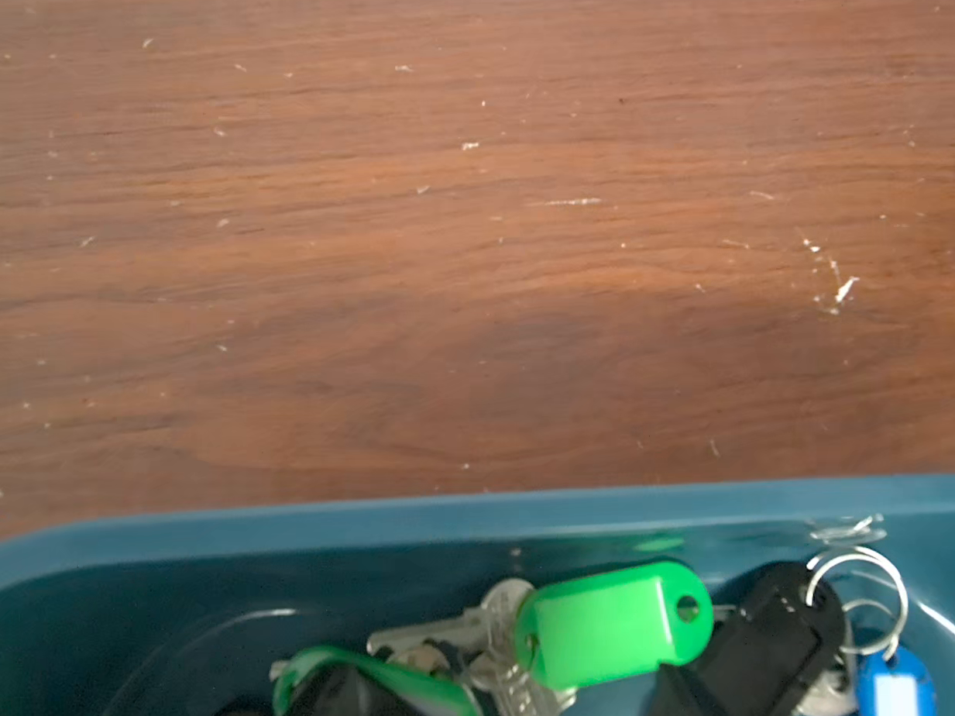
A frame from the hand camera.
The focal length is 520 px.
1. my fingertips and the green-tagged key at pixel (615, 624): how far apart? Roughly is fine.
roughly 40 mm
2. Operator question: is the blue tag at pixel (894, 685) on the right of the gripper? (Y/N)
Y
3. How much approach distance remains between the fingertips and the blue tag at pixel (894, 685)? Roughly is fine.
roughly 21 mm
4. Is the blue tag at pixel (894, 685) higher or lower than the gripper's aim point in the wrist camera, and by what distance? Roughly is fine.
down: 34 mm
